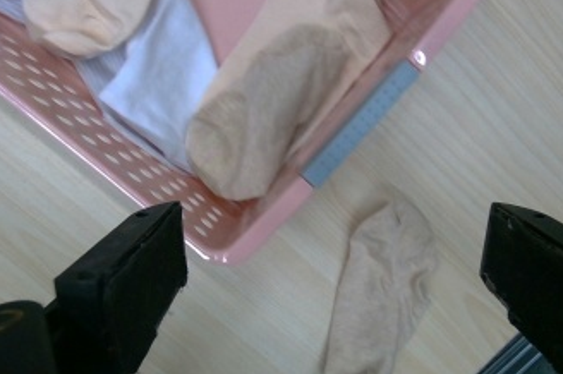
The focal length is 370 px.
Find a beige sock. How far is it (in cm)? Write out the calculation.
Location: (381, 301)
Edges: (336, 293), (421, 313)
Apparent span = √((421 - 336)² + (313 - 293)²) = 87 px
Physical span ≈ 6.9 cm
Distance from the camera = focal length × physical span / apparent span = 370 × 6.9 / 87 = 29.3 cm
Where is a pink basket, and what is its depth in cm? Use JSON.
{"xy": [33, 78], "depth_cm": 20.6}
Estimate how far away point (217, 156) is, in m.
0.241
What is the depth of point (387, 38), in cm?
25.4
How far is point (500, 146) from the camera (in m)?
0.281
